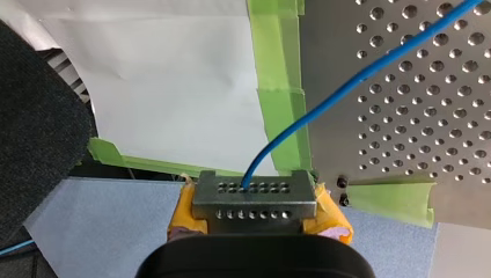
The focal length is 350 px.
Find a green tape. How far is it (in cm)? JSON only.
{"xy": [394, 200], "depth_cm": 34.4}
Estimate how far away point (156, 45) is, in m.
0.338
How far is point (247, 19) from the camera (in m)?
0.274
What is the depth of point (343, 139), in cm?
32.3
